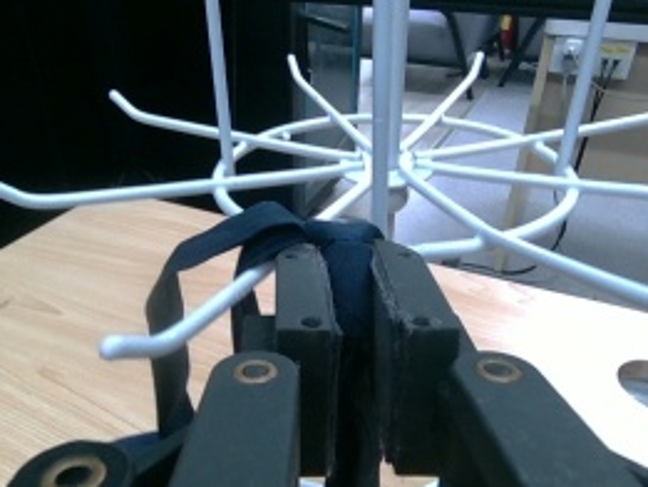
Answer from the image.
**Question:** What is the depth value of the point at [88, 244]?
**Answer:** 50.5 cm.

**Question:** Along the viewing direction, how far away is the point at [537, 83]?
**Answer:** 133.8 cm.

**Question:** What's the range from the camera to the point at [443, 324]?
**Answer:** 7.7 cm.

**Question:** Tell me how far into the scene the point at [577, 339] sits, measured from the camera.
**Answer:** 40.3 cm.

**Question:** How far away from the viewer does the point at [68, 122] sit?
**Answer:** 130.2 cm.

